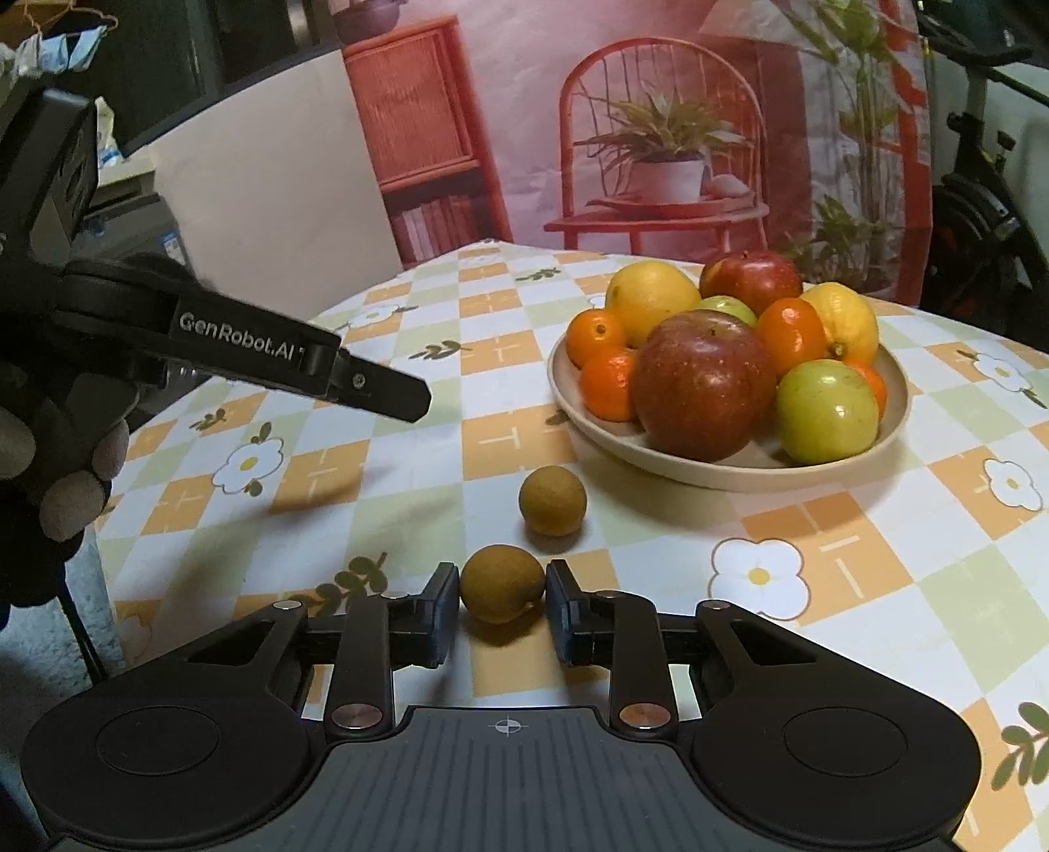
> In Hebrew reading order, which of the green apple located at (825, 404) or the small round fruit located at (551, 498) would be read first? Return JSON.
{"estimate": "the green apple"}
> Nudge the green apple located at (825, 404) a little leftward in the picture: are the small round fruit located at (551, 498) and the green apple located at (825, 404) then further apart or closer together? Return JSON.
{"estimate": "closer together"}
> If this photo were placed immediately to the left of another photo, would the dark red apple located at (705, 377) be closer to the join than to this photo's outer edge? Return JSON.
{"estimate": "yes"}
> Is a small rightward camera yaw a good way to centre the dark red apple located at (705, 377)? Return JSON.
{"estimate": "yes"}
